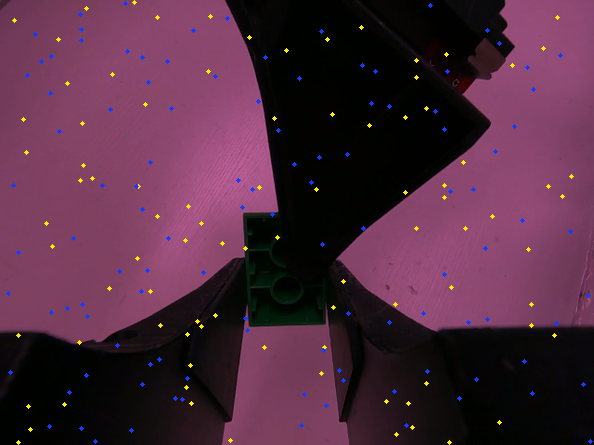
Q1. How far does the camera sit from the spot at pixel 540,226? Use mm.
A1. 418 mm

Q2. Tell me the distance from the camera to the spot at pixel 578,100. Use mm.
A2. 476 mm

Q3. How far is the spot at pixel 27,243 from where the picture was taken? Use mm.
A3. 325 mm

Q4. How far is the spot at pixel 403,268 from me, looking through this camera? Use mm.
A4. 378 mm

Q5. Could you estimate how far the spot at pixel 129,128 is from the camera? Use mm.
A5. 366 mm

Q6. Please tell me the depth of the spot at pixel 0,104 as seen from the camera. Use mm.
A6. 352 mm

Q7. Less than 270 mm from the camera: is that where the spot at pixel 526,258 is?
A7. no

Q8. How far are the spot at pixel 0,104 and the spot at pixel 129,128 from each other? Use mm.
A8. 122 mm

